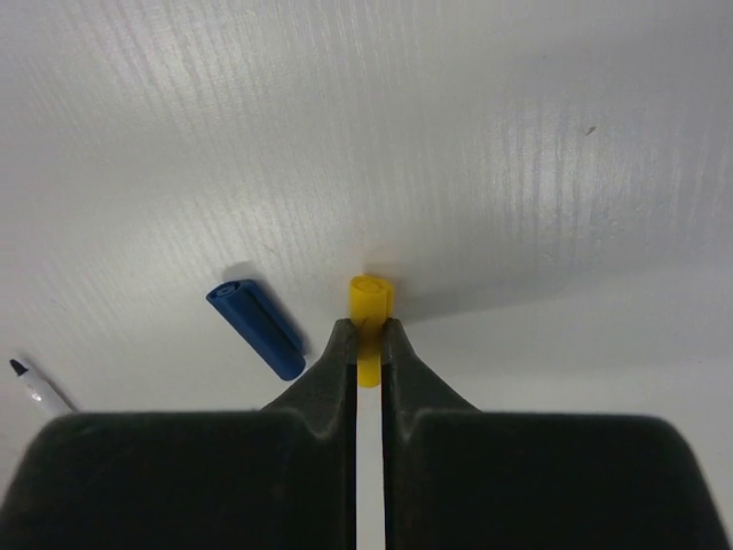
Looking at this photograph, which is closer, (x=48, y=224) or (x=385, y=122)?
(x=385, y=122)

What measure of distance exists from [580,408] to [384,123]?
0.127 m

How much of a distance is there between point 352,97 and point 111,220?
0.275 ft

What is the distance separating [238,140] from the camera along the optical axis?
120 mm

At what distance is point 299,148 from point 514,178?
2.30 inches

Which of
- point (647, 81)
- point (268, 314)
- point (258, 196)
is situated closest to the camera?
point (647, 81)

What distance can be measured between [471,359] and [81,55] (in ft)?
0.473

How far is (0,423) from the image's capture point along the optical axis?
0.201 m

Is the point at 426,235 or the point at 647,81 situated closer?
the point at 647,81

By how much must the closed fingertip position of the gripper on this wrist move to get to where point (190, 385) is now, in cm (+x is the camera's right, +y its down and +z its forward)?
(-7.1, 2.6, 2.7)

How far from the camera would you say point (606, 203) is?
0.123 metres

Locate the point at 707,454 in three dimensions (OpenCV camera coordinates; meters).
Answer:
(0.133, 0.069, 0.177)

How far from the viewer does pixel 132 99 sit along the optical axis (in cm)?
11.6

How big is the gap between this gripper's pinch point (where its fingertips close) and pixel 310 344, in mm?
24

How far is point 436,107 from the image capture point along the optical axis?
0.112m

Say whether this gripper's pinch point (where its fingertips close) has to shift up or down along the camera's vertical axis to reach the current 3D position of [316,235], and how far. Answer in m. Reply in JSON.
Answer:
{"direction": "up", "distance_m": 0.029}

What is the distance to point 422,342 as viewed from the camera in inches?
6.12

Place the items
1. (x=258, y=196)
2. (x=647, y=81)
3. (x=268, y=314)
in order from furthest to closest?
1. (x=268, y=314)
2. (x=258, y=196)
3. (x=647, y=81)

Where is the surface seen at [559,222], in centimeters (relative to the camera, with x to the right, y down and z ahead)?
(5.2, -1.6, 12.7)

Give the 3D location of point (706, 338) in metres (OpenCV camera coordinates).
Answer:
(0.109, 0.019, 0.146)

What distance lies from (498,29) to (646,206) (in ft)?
0.206

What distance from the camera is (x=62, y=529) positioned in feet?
0.099

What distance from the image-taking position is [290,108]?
115 mm

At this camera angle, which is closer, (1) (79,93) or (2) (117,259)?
(1) (79,93)

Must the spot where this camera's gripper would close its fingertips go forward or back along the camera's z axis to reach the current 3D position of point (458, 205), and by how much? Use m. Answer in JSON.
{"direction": "back", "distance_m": 0.023}

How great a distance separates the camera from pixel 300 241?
0.448 feet

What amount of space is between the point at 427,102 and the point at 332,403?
0.249 feet
